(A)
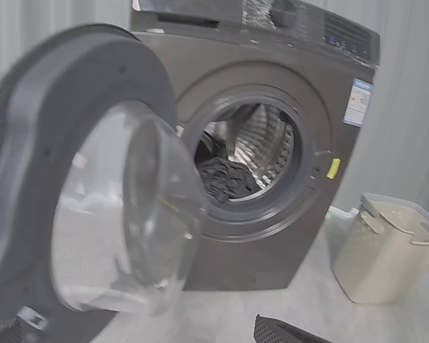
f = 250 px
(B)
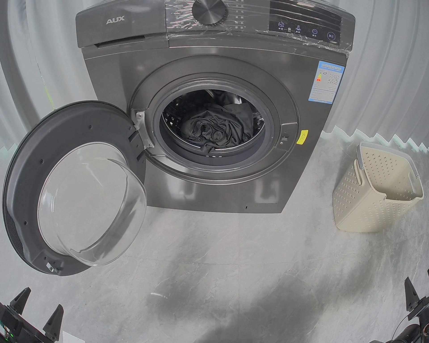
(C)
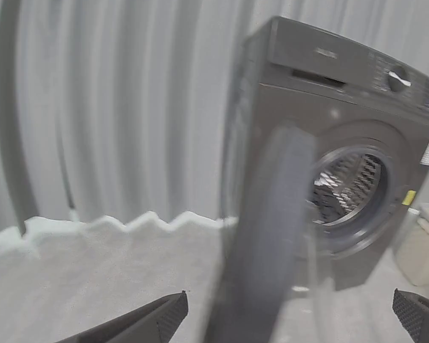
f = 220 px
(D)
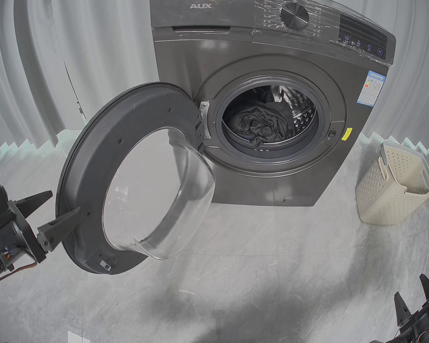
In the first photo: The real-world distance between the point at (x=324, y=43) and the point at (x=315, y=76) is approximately eight centimetres.
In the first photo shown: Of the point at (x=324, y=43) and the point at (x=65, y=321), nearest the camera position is the point at (x=65, y=321).
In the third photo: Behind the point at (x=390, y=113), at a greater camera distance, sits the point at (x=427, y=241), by twenty-four centimetres.
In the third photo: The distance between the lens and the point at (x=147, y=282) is eighty centimetres.
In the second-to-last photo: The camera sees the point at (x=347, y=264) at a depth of sixty-four centimetres.
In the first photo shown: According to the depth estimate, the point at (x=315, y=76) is fifty-seven centimetres from the camera.
